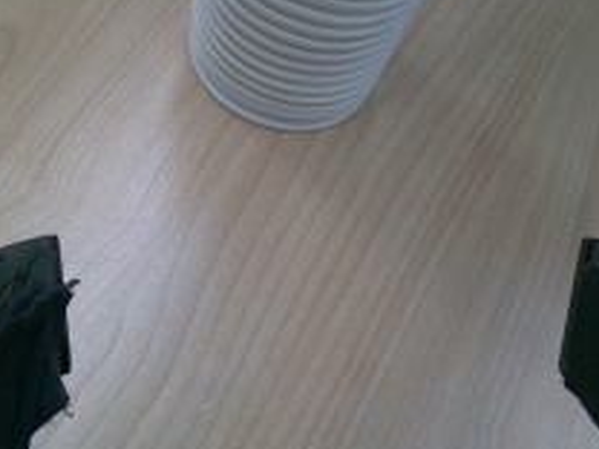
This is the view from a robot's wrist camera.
Along the camera's viewing axis, the stacked cups @ (312, 15) are 17.9 cm out.
Between the stacked cups @ (312, 15) and pixel (197, 332), the distance is 9.8 cm.
In this image, the depth of pixel (15, 364) is roughly 7.5 cm.
The picture puts pixel (321, 312) at a depth of 20.1 cm.
Of pixel (430, 84) and pixel (275, 208), the one sitting further away is pixel (430, 84).
Relative to the camera, pixel (197, 332) sits at a depth of 18.8 cm.
The estimated depth of pixel (315, 269) from the camera is 20.7 cm.
Along the camera's viewing axis, pixel (73, 283) is 18.3 cm out.
